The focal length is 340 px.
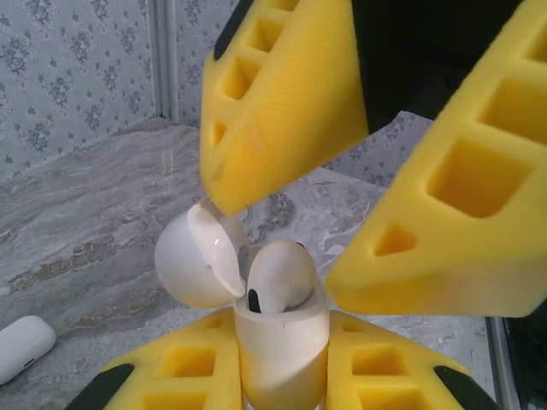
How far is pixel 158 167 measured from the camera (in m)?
0.607

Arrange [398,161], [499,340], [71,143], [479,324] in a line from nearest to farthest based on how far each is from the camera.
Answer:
[499,340] < [479,324] < [71,143] < [398,161]

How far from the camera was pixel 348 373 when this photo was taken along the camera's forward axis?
64 millimetres

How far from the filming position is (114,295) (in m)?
0.374

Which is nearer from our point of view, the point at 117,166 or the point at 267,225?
the point at 267,225

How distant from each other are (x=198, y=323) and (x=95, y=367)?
0.292 m

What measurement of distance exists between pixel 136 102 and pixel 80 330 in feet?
1.902

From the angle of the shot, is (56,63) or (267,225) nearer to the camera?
(267,225)

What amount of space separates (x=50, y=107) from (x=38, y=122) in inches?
1.33

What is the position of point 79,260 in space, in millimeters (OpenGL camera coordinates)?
(-236, -67, -407)

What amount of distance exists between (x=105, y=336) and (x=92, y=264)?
0.349ft

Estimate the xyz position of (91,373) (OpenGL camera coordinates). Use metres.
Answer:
(-0.164, -0.153, -0.302)

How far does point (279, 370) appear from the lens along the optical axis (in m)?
0.068

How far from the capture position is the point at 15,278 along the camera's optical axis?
0.372m

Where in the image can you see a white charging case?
[283,350]

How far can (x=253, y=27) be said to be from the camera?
0.263 feet

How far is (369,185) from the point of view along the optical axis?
2.168ft

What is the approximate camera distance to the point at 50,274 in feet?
1.258
